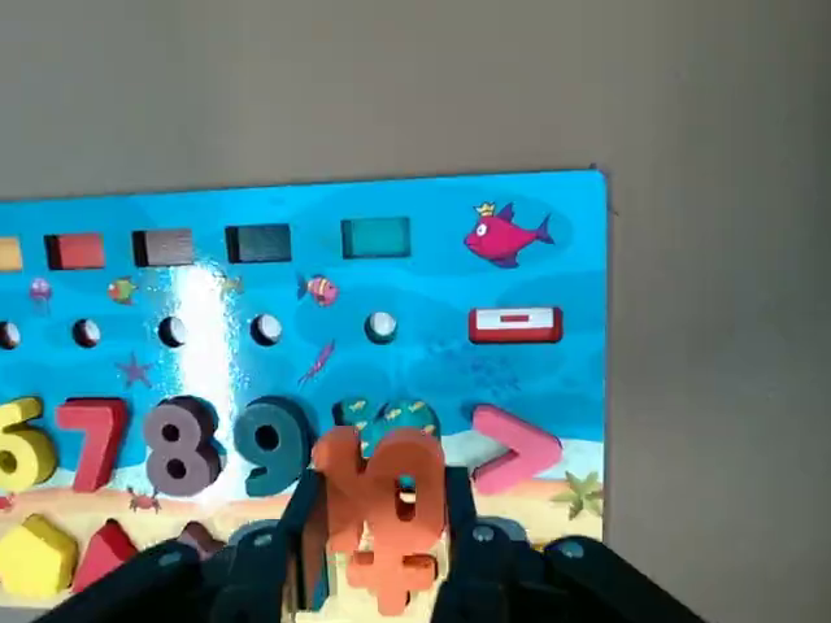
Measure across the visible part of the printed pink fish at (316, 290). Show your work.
True span: about 1.5 cm
Endpoints: (297, 290), (338, 290)
Apparent span = 338 - 297 = 41 px
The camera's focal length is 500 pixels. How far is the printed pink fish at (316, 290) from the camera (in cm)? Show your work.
Distance from the camera = focal length * true span / apparent span = 500 * 1.5 / 41 = 18.3 cm
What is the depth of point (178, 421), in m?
0.196
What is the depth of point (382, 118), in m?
0.180
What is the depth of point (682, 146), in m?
0.169
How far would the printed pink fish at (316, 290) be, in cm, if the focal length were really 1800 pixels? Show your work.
Distance from the camera = focal length * true span / apparent span = 1800 * 1.5 / 41 = 65.9 cm
